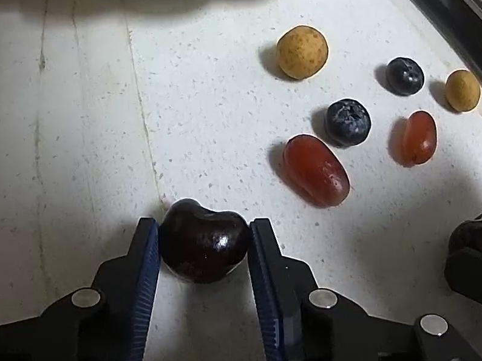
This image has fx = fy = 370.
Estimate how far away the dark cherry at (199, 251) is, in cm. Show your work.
Physical size ~ 2.4 cm
Edge pixels: (191, 281), (212, 210)
Size in the image = sqrt((212 - 191)**2 + (281 - 210)**2) = 74 px
Depth = focal length * physical size / size in the image = 370 * 2.4 / 74 = 12.0 cm
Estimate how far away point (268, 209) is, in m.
0.142
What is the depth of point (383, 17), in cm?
22.1
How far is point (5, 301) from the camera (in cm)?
11.5
